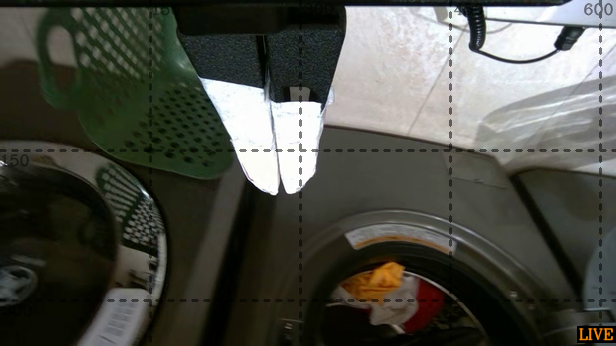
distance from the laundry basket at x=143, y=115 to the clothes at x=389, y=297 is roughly 68.5 cm
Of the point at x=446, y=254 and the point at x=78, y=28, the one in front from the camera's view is the point at x=78, y=28.
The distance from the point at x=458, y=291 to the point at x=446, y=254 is 9.2 cm.
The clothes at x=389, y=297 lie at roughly 73.6 cm from the camera.
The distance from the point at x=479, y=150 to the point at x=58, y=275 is 97.7 cm.
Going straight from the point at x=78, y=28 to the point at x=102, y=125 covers 17.4 cm.
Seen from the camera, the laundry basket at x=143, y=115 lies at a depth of 65.4 cm.
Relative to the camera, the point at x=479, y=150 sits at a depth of 89.0 cm.
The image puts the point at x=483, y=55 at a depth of 70.7 cm.
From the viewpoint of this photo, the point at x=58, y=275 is 43.5 cm away.
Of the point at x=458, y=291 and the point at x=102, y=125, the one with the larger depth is the point at x=458, y=291.
